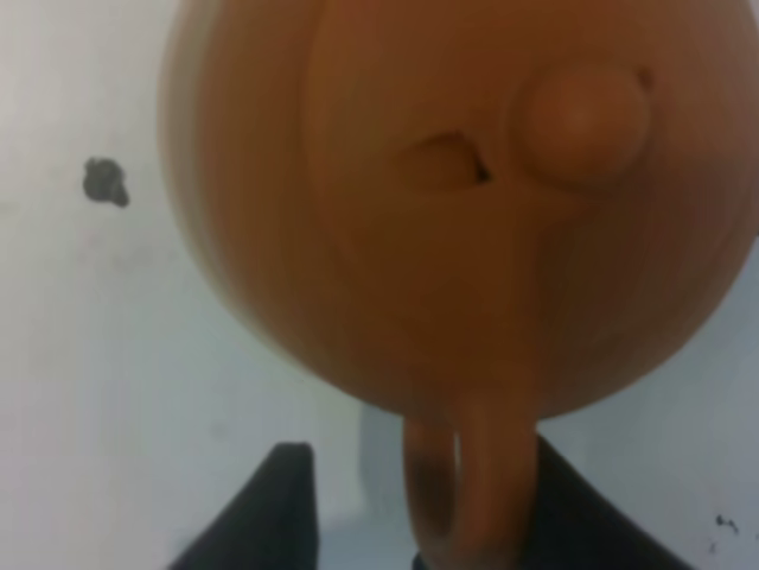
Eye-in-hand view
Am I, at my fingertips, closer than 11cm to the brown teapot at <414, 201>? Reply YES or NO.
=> YES.
